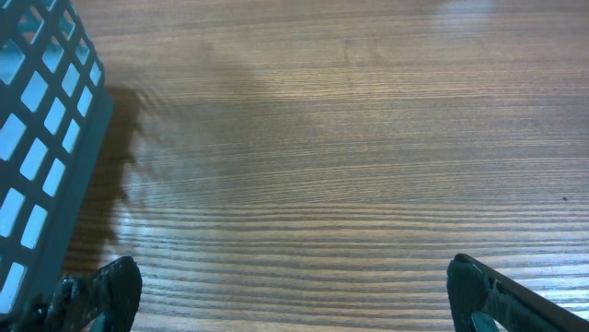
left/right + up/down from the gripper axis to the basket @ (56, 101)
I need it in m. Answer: 0.169 m to the left and 0.021 m up.
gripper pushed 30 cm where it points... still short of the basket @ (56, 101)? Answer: No.
